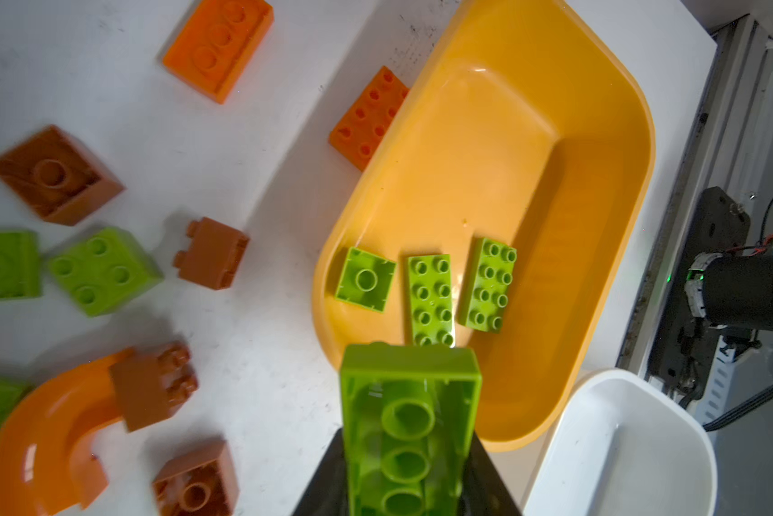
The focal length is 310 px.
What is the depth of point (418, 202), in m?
0.223
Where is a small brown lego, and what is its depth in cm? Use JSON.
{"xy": [207, 265], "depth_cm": 15.8}
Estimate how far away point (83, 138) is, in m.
0.168
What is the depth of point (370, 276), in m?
0.192
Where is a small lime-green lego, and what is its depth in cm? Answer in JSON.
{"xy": [104, 271], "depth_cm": 15.4}
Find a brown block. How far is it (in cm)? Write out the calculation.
Location: (155, 383)
Edge pixels: (145, 354), (168, 418)
Apparent span = sqrt((168 - 145)^2 + (418 - 354)^2) = 68 px
Actual span: about 3.2 cm
Depth = focal length * actual span / apparent span = 310 * 3.2 / 68 = 14.6 cm
